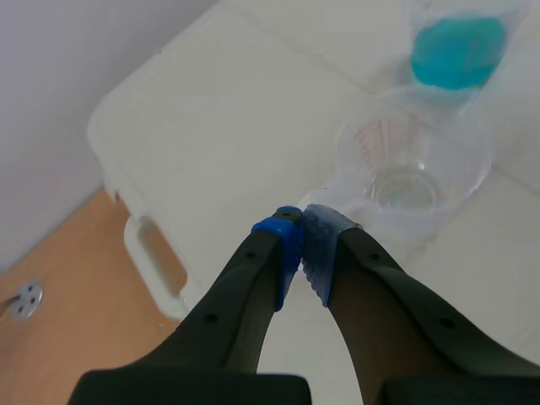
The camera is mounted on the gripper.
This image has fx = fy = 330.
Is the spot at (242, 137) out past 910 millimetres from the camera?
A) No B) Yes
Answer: A)
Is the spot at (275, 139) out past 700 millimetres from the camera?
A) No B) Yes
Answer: A)
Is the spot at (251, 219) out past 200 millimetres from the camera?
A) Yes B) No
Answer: A)
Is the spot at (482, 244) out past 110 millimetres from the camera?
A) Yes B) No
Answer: A)
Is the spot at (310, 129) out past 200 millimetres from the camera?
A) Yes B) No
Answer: A)
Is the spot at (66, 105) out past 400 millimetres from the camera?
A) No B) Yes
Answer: B)
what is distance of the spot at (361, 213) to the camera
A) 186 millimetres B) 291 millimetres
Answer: B)
